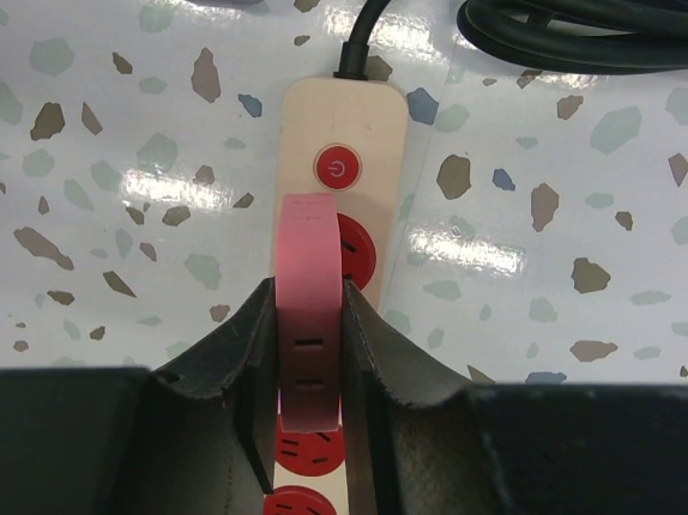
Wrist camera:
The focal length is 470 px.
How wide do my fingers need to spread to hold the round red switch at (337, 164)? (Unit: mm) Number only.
16

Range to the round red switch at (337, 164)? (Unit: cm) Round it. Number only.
17

